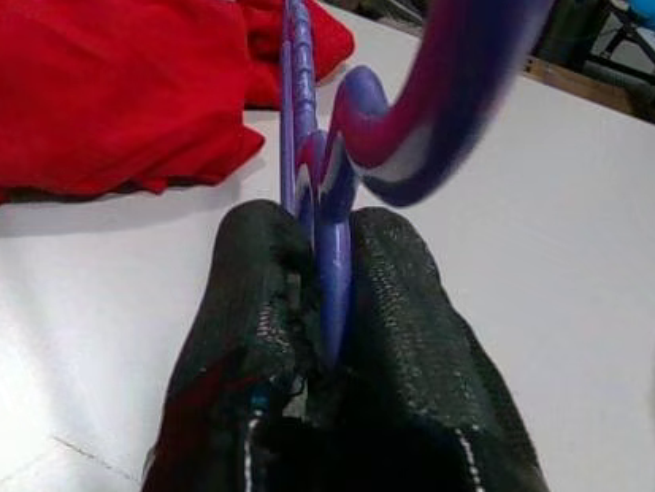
between pixel column 15, row 395 and pixel column 61, row 19 which is further from camera
[A] pixel column 15, row 395 [B] pixel column 61, row 19
[B] pixel column 61, row 19

between pixel column 140, row 165 and pixel column 140, row 438 which is further from camera
[A] pixel column 140, row 165 [B] pixel column 140, row 438
[A] pixel column 140, row 165

between pixel column 141, row 318 and pixel column 70, row 75 which is further from camera
[A] pixel column 70, row 75 [B] pixel column 141, row 318
[A] pixel column 70, row 75

the depth at pixel column 51, row 57?
[A] 19 in [B] 6 in [C] 11 in
[C] 11 in

